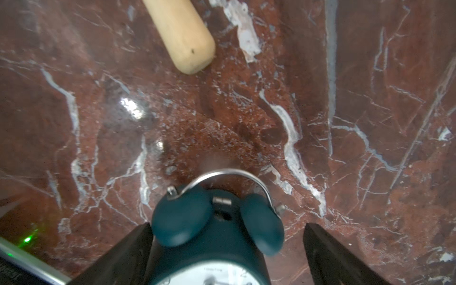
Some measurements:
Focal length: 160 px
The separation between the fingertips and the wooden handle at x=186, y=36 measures 3.9 in.
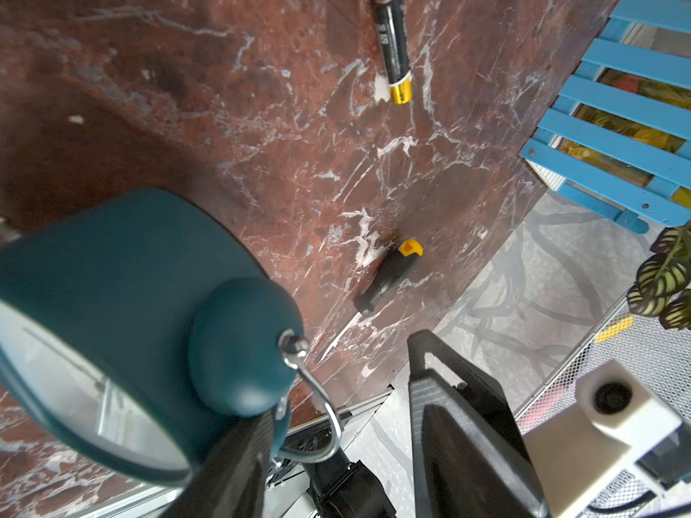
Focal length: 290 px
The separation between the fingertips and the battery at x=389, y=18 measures 6.2 in.
